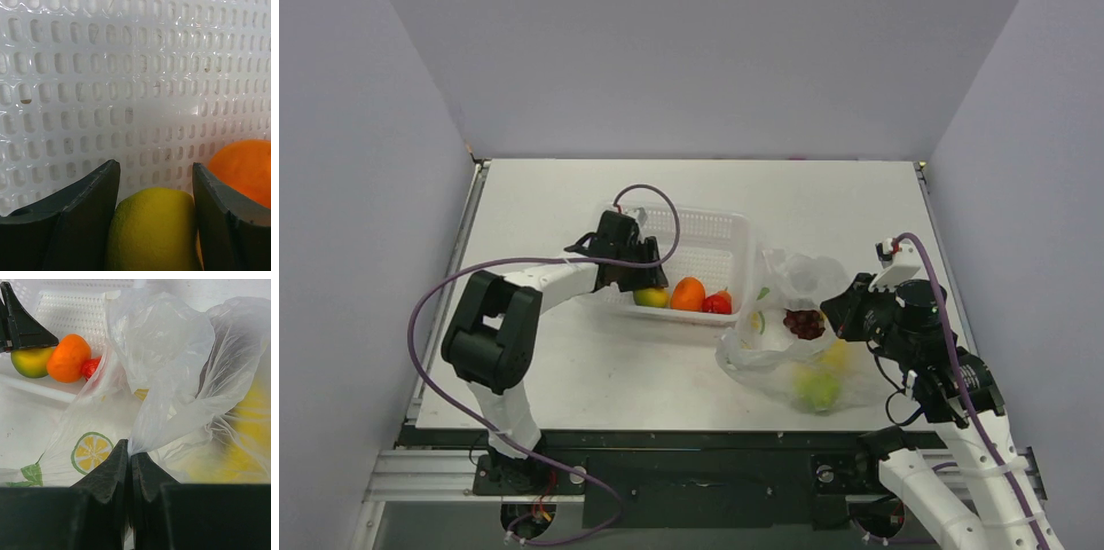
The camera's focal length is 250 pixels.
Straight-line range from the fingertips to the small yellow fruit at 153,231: 50 mm.
